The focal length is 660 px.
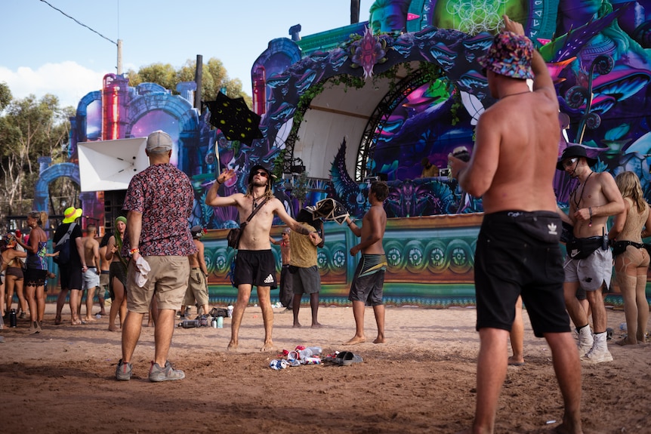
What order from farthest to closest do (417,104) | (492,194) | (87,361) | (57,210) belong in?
(57,210), (417,104), (87,361), (492,194)

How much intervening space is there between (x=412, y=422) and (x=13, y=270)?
9.55m

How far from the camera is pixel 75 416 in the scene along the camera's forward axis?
13.6ft

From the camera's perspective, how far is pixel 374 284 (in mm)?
8094

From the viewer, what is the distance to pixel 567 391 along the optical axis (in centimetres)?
339

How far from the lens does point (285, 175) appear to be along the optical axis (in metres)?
19.3

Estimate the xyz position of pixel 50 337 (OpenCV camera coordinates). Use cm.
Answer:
(-395, 174, 955)

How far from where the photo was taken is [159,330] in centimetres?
556

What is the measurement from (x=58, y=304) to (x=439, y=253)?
23.6ft

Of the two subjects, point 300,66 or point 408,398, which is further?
point 300,66

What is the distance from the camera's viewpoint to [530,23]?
17.2 metres

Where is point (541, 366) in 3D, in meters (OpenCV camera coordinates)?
(1.93, 1.34, 5.96)

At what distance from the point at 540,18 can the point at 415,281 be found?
820cm

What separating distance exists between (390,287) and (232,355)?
708cm

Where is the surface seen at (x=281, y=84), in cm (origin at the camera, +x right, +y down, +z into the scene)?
(-128, -384, 1920)

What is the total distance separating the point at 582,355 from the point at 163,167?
165 inches

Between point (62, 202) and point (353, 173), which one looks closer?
point (353, 173)

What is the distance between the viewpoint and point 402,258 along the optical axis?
541 inches

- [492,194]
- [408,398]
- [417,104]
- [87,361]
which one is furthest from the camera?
[417,104]

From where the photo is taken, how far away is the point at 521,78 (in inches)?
137

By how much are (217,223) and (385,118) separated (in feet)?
21.4

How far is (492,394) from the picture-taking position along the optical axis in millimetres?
3186

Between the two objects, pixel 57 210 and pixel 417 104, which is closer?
pixel 417 104
